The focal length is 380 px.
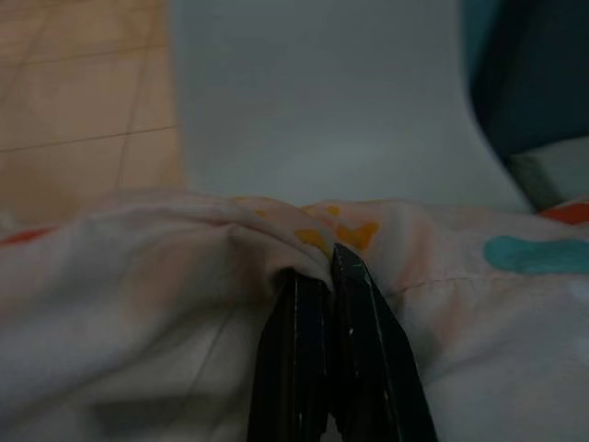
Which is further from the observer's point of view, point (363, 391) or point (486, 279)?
point (486, 279)

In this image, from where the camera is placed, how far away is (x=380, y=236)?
115 mm

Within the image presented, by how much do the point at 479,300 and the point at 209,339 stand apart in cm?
6.8

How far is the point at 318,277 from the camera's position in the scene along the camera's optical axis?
85mm

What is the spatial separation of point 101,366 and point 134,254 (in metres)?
0.03

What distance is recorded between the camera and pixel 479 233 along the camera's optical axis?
0.11 meters

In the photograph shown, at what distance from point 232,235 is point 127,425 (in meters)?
0.05

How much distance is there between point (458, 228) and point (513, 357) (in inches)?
1.56

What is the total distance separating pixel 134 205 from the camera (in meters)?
0.09

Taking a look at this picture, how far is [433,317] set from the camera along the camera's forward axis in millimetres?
96

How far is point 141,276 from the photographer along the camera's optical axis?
0.290ft

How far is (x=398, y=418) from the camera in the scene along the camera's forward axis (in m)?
0.06

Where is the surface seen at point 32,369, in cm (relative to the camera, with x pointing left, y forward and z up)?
(5.5, 7.8, -3.1)

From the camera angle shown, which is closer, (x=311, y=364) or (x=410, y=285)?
(x=311, y=364)

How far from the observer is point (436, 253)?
10.7 centimetres

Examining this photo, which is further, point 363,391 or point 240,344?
point 240,344

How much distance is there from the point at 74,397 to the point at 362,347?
0.06m

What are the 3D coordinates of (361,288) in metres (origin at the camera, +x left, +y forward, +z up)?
(-0.014, 0.082, -0.015)

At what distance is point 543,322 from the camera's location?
0.295 ft

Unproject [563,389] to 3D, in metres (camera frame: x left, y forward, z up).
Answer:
(-0.059, 0.083, -0.038)

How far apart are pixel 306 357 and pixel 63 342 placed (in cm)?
5.2
